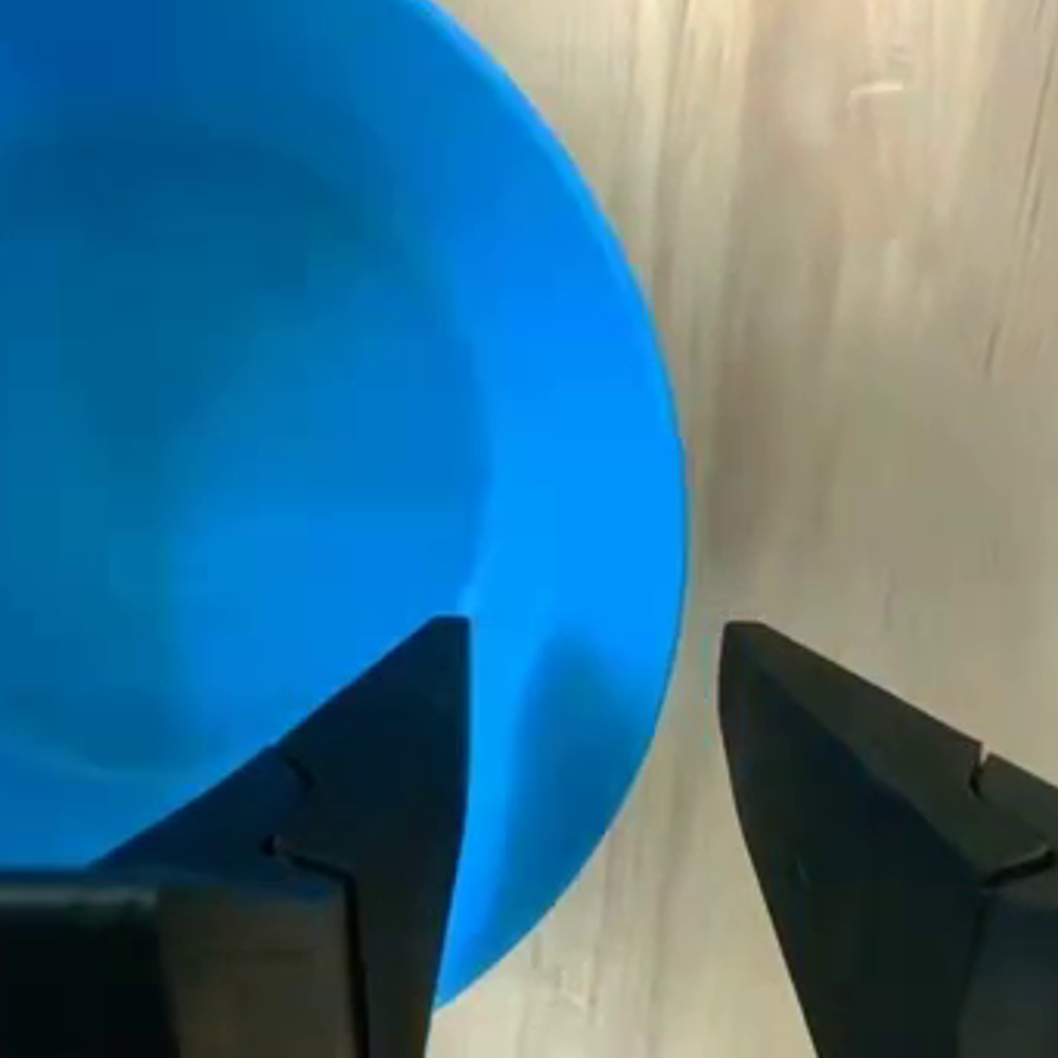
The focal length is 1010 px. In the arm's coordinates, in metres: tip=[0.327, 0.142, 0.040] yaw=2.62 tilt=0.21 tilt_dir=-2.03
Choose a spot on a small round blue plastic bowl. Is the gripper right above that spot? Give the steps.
Small round blue plastic bowl: pixel (88, 373)
Spot straight below the gripper: (607, 683)
Error right in the image ≈ -0.066 m
Error up in the image ≈ 0.033 m
Image right, in the arm's axes = (cos(yaw), sin(yaw)) = (cos(2.62), sin(2.62)) = (-0.867, 0.498)
Image up, in the arm's axes = (-sin(yaw), cos(yaw)) = (-0.498, -0.867)
Move = error right × image right + error up × image up = -0.066 × (-0.867, 0.498) + 0.033 × (-0.498, -0.867) = (0.041, -0.061) m
New position = tip + move = (0.327, 0.142) + (0.041, -0.061) = (0.368, 0.081) m
Length of the move = √(0.041² + (-0.061)²) = 0.073 m
Lined up (within 0.02 m)? 0.073 ≥ 0.02, so no
